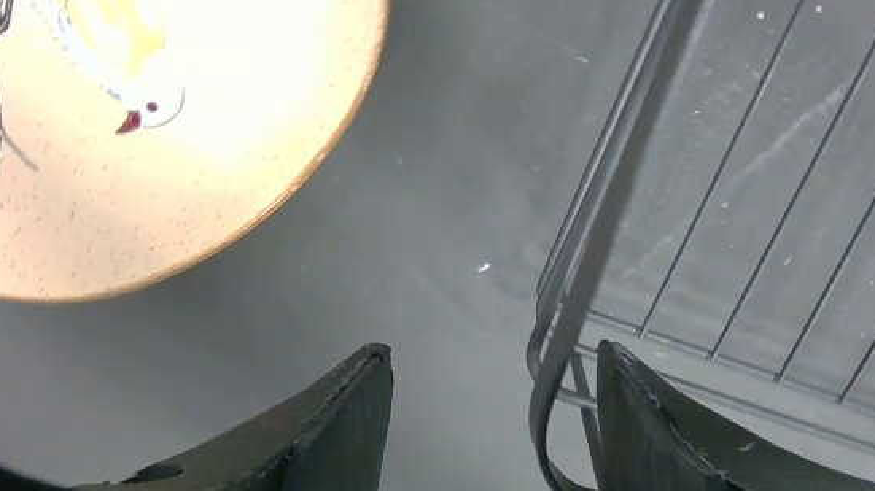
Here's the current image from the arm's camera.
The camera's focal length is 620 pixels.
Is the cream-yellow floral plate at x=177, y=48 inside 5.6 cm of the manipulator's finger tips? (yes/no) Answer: No.
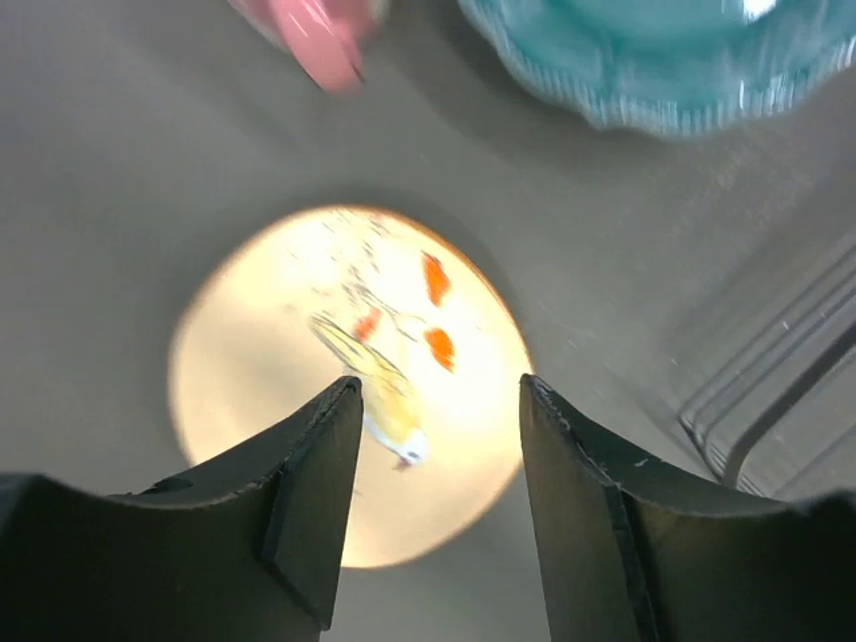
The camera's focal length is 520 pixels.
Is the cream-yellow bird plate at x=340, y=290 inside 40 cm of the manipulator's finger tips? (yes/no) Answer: Yes.
